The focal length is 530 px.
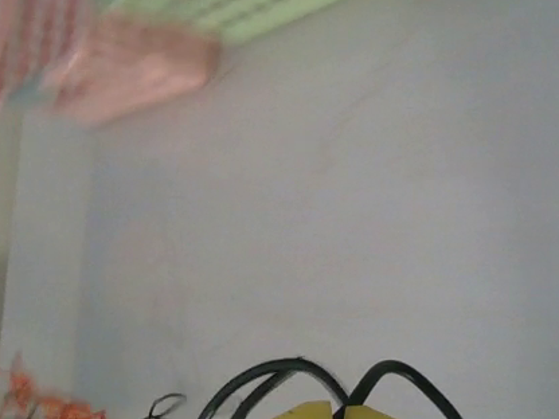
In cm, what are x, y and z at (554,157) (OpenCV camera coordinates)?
(8.9, -1.7, 16.4)

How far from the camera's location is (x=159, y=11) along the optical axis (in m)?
0.27

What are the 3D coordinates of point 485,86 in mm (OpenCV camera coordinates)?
(75, -45, 187)

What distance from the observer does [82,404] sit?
0.44 meters

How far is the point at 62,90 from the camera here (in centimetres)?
34.8

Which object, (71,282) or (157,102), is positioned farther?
(71,282)

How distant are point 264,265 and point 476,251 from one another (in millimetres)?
123

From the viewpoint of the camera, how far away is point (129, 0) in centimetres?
25.5

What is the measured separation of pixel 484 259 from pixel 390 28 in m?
0.11

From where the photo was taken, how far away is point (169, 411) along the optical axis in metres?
0.33

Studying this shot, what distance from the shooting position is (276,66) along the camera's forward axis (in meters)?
0.29

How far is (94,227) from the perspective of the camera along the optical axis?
0.47 metres

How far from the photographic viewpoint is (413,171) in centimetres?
20.8

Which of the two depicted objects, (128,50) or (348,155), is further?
(128,50)

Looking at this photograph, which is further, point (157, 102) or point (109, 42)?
point (157, 102)

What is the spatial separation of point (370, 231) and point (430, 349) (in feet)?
0.18

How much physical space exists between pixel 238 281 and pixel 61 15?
22.3 cm
